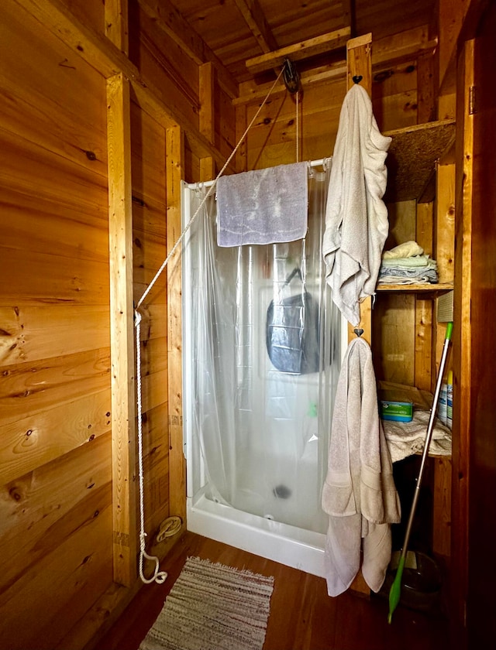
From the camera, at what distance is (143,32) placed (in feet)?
4.07

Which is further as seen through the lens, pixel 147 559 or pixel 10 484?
pixel 147 559

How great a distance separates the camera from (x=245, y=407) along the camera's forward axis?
1.41 metres

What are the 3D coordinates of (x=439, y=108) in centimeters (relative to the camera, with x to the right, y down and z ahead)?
(77, -88, 112)

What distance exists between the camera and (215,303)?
4.68 feet

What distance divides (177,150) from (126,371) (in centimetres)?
109

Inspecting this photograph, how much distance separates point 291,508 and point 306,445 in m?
0.33

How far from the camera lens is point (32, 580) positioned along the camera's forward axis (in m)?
0.85

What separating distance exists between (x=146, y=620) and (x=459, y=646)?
1058 mm

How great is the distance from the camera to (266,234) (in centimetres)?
123

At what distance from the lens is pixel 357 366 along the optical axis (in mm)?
1040

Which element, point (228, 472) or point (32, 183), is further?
point (228, 472)

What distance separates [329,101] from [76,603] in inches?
107

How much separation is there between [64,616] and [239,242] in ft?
5.08

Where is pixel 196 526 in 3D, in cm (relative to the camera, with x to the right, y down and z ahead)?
(-27, 106, 144)

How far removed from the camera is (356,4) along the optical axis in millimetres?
1350

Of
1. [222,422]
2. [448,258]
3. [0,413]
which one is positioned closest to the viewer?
[0,413]

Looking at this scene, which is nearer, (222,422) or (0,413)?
(0,413)

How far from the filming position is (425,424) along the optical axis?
3.82 ft

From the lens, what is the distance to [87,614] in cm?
101

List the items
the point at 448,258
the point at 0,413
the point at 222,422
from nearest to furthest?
the point at 0,413, the point at 448,258, the point at 222,422

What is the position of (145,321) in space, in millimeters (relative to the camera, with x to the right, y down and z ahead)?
(-485, -16, 1303)

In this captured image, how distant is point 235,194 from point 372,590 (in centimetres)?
172
